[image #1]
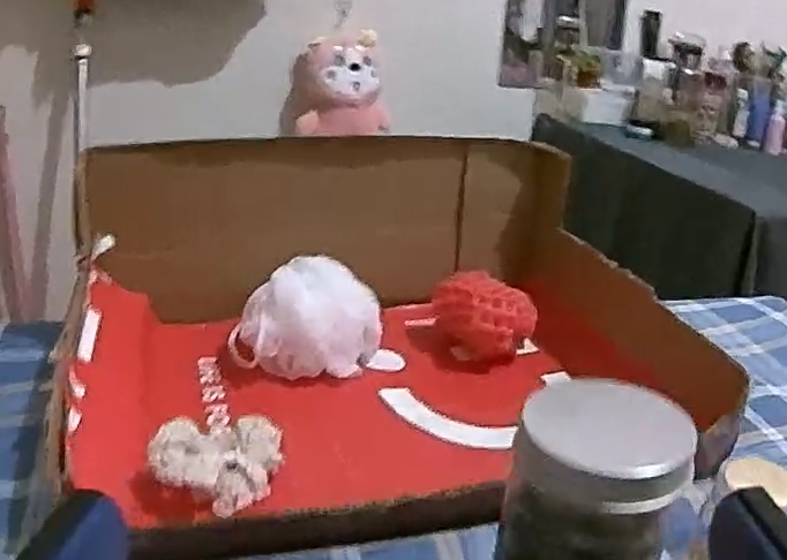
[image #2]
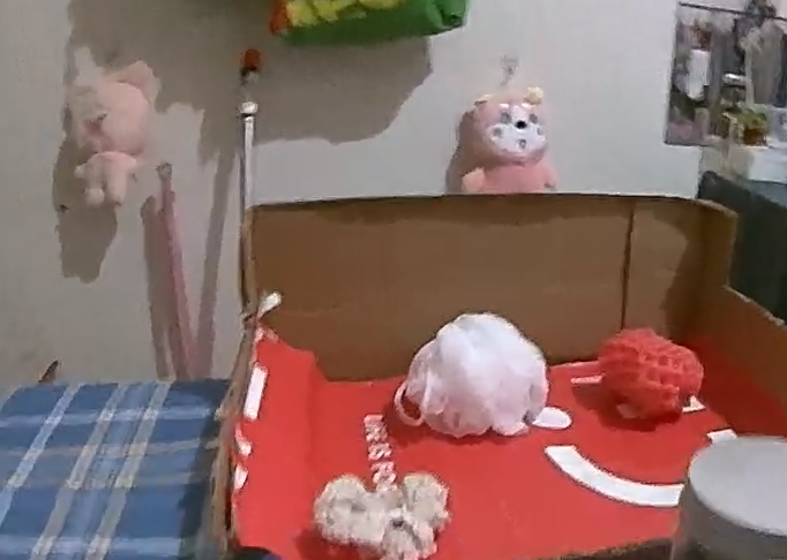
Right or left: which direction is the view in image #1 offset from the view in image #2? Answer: right
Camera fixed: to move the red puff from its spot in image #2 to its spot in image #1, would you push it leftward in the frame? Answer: yes
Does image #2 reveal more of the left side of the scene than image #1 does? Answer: yes
